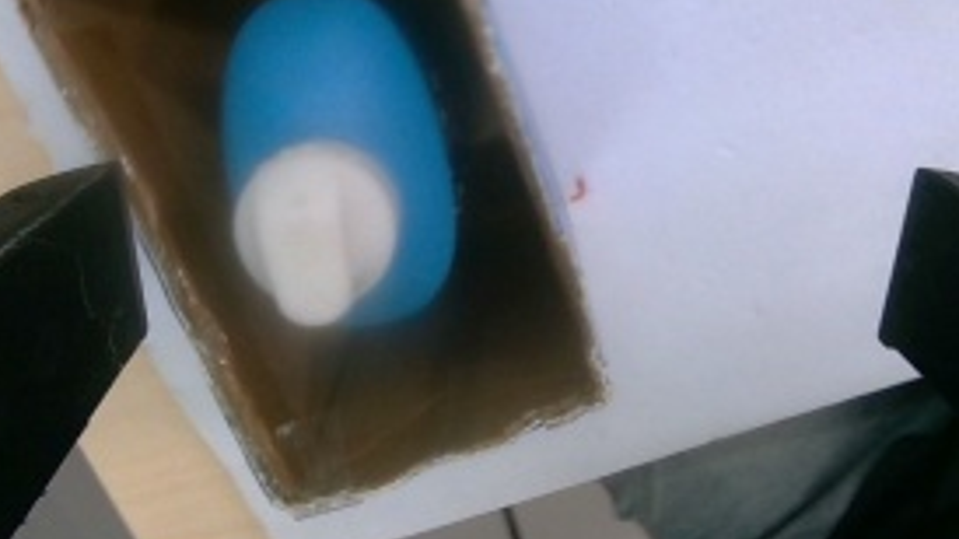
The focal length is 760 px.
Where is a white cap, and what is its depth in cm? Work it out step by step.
Location: (337, 166)
Opposite edges: (261, 161), (374, 286)
Size in the image = sqrt((374 - 261)^2 + (286 - 161)^2) = 169 px
Real size: about 3.3 cm
Distance = focal length * real size / size in the image = 760 * 3.3 / 169 = 14.8 cm
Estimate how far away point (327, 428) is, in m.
0.223
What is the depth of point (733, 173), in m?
0.338
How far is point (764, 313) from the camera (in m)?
0.353
